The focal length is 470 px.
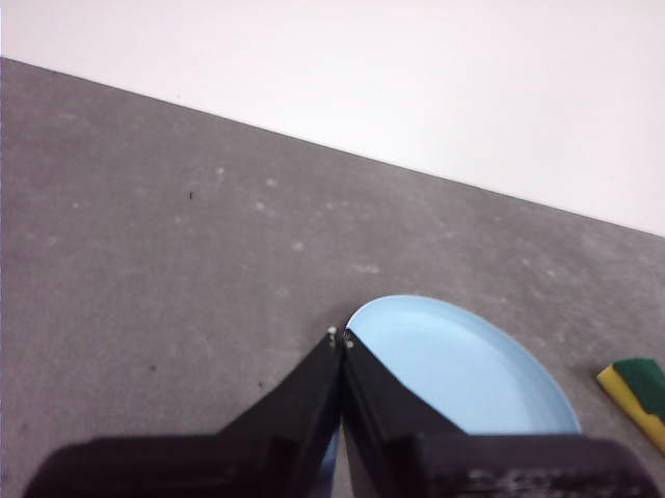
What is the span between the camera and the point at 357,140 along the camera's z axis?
80.5 cm

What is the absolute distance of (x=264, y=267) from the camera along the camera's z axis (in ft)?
1.479

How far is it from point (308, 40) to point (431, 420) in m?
0.708

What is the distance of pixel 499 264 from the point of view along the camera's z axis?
2.124 feet

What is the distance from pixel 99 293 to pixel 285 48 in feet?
1.613

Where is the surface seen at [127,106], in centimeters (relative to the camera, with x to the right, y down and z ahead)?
(-29.2, -19.7, 65.0)

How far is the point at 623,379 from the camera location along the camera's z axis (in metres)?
0.459

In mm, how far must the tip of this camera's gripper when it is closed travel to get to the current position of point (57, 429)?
213

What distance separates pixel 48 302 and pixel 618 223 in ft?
3.475

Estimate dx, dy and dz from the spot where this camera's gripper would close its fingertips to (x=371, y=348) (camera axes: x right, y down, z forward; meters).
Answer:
(0.026, 0.056, 0.261)

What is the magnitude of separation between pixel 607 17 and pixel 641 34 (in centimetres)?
7.9

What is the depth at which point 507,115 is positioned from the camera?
2.702ft

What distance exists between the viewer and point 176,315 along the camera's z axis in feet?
1.177

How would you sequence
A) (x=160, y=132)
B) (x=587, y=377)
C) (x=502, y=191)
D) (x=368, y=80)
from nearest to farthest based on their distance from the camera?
(x=587, y=377) → (x=160, y=132) → (x=368, y=80) → (x=502, y=191)

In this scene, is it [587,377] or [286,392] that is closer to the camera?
[286,392]

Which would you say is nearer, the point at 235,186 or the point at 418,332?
the point at 418,332

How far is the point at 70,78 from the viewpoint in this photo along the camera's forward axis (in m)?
0.661

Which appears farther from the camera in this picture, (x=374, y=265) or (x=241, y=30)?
(x=241, y=30)

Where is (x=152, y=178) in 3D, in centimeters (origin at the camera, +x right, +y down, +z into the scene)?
(-20.4, -7.7, 51.4)

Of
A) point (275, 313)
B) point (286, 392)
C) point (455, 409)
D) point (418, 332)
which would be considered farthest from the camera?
point (418, 332)

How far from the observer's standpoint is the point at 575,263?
74.8 cm

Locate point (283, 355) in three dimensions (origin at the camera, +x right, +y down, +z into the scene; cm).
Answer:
(-4.4, 8.2, 36.4)

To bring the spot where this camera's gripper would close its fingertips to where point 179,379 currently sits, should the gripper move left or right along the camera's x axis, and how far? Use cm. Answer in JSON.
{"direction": "left", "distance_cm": 10.7}

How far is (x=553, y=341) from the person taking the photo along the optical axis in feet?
1.725

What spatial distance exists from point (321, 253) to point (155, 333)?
0.211 metres

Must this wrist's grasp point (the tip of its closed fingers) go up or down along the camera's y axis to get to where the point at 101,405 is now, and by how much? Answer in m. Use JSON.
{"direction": "down", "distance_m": 0.065}

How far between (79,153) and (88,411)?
33.1cm
